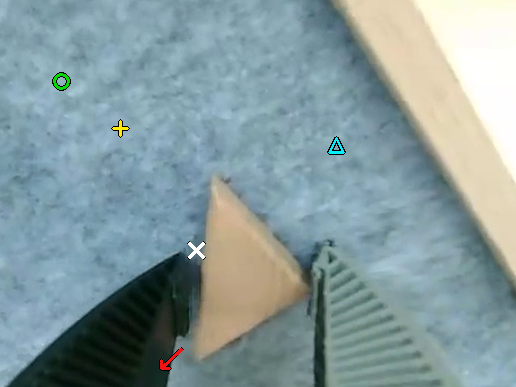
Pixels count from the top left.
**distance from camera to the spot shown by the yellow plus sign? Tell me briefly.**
Looks like 10.1 cm.

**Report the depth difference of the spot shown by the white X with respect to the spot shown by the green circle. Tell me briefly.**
2.2 cm farther.

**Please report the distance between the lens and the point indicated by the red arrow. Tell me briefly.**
Depth: 10.6 cm.

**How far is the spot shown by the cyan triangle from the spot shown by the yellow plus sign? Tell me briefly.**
About 4.4 cm.

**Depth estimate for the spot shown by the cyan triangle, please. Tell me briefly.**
10.8 cm.

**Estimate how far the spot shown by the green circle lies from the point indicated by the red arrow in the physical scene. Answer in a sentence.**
That's roughly 6.1 cm.

